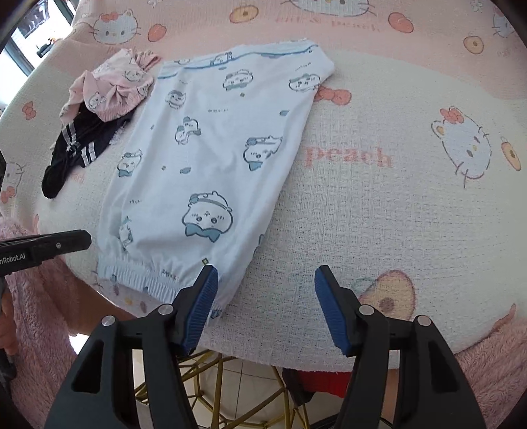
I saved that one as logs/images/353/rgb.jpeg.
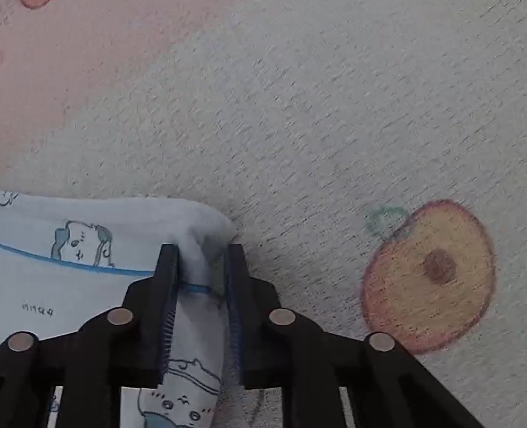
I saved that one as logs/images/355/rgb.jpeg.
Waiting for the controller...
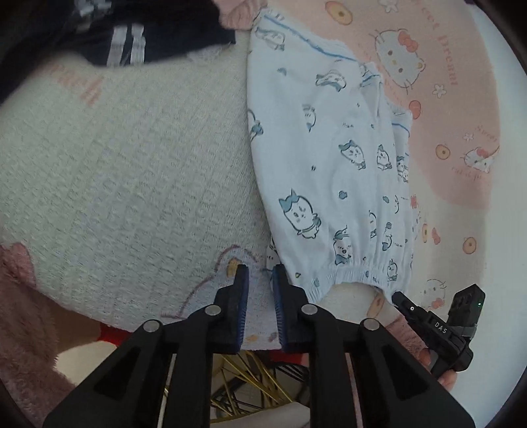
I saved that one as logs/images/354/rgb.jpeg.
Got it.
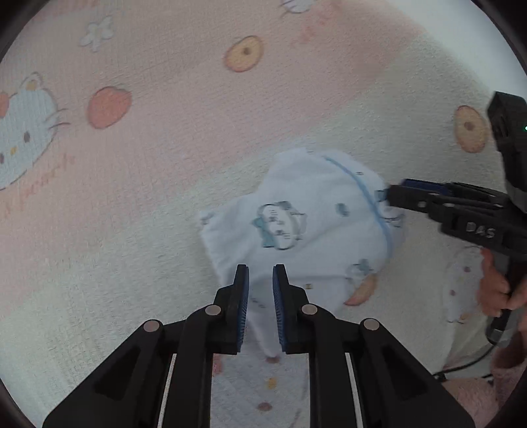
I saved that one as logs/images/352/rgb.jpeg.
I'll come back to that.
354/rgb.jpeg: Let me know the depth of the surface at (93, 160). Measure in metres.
Approximately 0.088 metres
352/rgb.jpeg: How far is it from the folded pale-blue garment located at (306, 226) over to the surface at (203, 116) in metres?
Approximately 0.175 metres
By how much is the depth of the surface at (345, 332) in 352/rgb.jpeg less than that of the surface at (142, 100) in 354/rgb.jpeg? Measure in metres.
0.038 metres
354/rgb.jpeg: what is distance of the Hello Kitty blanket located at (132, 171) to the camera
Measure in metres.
Approximately 0.102 metres
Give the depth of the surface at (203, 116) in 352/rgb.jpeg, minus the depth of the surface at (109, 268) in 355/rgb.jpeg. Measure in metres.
0.085 metres
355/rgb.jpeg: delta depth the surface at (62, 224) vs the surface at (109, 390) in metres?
Approximately 0.083 metres
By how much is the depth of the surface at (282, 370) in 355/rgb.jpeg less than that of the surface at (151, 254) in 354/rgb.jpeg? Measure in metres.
0.042 metres
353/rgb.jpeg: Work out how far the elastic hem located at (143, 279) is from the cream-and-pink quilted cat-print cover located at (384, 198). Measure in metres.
Approximately 0.212 metres
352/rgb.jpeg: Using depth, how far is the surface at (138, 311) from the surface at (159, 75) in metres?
Approximately 0.271 metres
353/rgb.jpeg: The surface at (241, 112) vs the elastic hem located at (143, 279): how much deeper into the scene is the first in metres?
Approximately 0.046 metres
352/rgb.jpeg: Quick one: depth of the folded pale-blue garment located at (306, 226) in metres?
Approximately 0.143 metres
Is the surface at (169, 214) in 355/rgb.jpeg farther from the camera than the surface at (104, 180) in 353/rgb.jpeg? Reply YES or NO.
NO
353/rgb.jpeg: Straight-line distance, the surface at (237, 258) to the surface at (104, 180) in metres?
Approximately 0.230 metres
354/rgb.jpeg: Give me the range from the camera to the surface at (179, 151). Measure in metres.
Approximately 0.118 metres
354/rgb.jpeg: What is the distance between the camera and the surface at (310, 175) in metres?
Approximately 0.167 metres
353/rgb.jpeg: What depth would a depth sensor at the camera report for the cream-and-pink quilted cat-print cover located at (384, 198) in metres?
Approximately 0.146 metres
